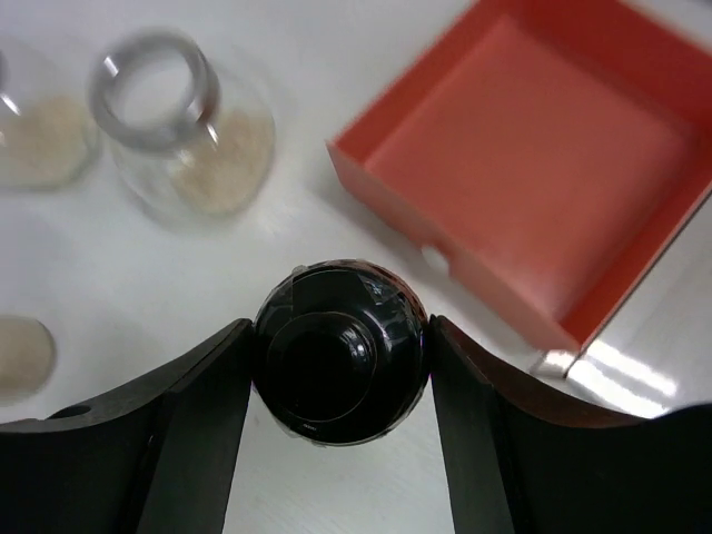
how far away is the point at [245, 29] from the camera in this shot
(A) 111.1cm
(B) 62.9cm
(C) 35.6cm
C
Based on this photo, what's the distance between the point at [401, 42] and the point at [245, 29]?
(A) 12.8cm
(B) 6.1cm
A
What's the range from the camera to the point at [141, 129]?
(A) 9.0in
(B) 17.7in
A
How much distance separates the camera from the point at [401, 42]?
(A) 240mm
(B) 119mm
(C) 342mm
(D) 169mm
C
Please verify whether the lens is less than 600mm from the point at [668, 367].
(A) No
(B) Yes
B
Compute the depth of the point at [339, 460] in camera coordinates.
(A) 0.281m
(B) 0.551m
A
